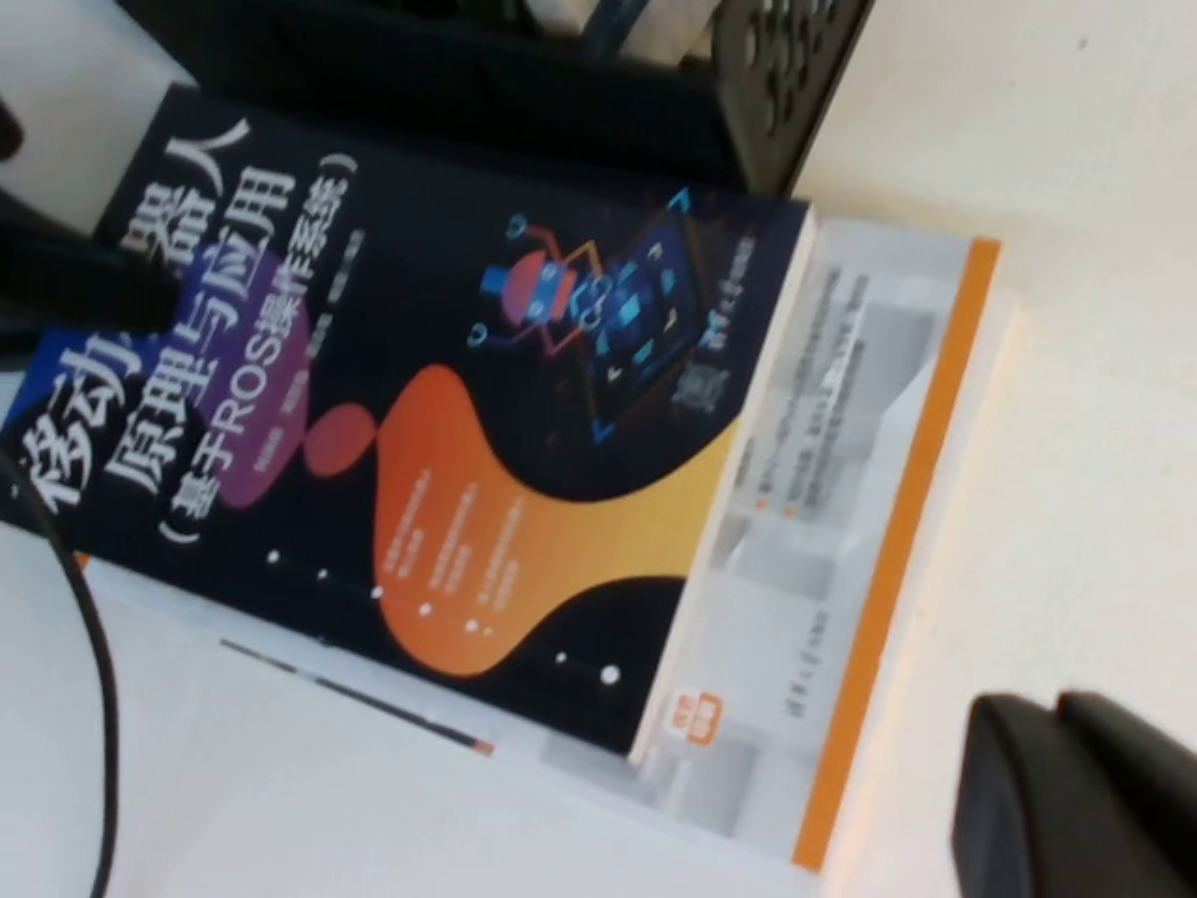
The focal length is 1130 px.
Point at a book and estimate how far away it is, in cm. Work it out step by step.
Pixel: (434, 425)
Edges: (311, 635), (470, 151)
Apparent size = sqrt((470 - 311)^2 + (635 - 151)^2) = 509 px
Real size: about 16.6 cm
Depth = focal length * real size / apparent size = 1130 * 16.6 / 509 = 36.9 cm
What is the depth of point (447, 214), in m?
0.374
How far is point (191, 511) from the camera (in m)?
0.371
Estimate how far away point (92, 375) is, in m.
0.397
